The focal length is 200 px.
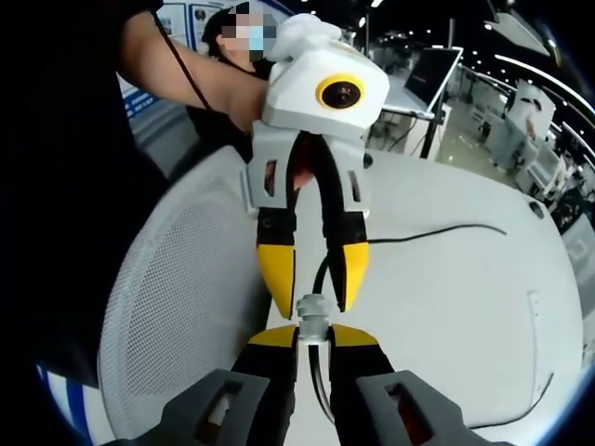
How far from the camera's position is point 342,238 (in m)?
0.13

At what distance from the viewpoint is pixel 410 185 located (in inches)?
16.71

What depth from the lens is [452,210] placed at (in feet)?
1.22

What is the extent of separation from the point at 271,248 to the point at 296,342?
0.06m

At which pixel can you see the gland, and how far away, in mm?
(313, 315), 110 mm

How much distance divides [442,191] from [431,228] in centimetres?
15.1

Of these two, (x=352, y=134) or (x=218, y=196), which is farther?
(x=218, y=196)

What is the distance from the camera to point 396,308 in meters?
0.25

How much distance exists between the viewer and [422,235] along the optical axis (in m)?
0.33

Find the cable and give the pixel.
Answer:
[437, 229]

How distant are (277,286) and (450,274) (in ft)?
1.06

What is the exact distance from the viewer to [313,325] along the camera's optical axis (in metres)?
0.11

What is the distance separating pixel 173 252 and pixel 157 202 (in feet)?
0.22

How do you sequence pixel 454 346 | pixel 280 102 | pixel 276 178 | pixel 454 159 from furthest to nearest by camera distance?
1. pixel 454 159
2. pixel 454 346
3. pixel 276 178
4. pixel 280 102

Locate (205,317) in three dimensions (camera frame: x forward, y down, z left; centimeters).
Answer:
(22.1, 11.6, 13.6)

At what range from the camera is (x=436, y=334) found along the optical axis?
218 mm

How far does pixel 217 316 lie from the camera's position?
0.23 metres

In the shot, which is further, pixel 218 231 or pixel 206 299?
pixel 218 231

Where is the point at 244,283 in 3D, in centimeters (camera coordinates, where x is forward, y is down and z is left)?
(28.4, 8.1, 9.5)

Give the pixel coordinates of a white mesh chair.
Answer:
[178, 308]
